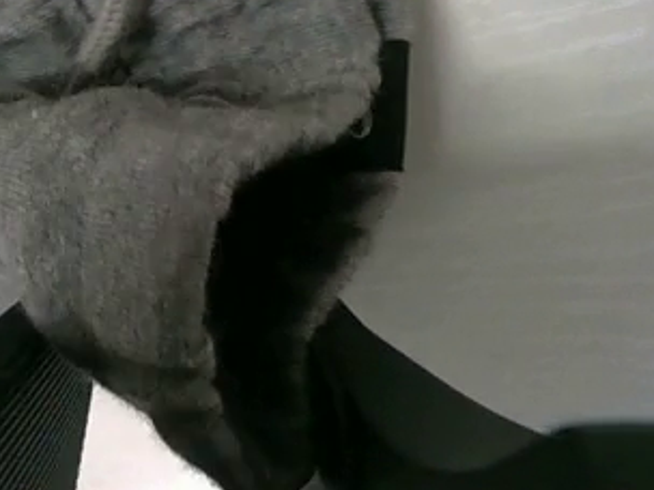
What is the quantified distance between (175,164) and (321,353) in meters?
0.029

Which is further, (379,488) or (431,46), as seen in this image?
(431,46)

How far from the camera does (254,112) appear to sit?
0.115 meters

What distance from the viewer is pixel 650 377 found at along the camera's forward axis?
13.5cm

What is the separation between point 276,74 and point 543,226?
45 millimetres

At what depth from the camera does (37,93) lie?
0.413ft

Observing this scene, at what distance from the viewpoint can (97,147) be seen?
0.109 meters

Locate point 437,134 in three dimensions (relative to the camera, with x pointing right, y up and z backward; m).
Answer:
(0.016, 0.016, -0.125)

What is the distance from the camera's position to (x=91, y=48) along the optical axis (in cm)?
12.1

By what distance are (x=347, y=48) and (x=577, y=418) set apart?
0.236 feet

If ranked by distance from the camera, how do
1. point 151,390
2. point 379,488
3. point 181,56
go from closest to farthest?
point 379,488, point 151,390, point 181,56

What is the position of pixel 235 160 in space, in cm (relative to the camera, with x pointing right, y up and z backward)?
(-1.2, 1.1, -10.7)

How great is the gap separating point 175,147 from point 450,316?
58 mm

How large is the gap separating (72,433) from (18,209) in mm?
34

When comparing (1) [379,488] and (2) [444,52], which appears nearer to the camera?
(1) [379,488]

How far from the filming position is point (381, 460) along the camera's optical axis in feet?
0.228

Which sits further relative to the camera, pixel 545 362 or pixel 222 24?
pixel 545 362

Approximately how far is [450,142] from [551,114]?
0.015m

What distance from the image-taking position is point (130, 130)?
11.0 centimetres

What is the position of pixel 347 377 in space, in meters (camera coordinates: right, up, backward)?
(0.002, -0.014, -0.094)

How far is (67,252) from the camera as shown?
106 mm

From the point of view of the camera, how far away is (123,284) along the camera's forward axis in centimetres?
10.2

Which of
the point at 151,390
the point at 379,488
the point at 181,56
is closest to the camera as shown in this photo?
the point at 379,488
